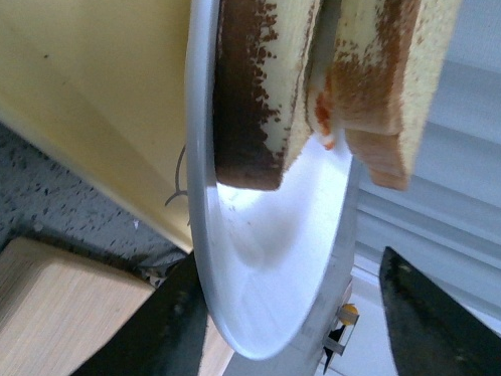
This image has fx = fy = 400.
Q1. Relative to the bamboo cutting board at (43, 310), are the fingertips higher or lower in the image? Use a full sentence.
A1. The fingertips are higher in the image.

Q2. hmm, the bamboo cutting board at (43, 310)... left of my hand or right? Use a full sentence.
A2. In the photo, the bamboo cutting board at (43, 310) is found to the left of the gripper.

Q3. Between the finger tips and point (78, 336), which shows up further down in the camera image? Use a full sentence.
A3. In the camera image, point (78, 336) appears further down.

